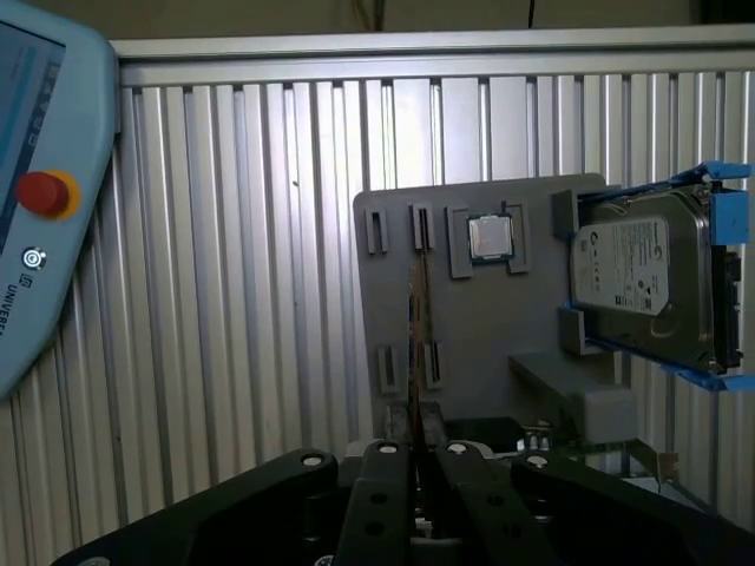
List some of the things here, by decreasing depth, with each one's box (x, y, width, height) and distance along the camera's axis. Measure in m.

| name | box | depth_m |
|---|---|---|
| cpu processor | [467, 215, 46, 49] | 0.363 |
| silver hard drive | [571, 184, 169, 190] | 0.278 |

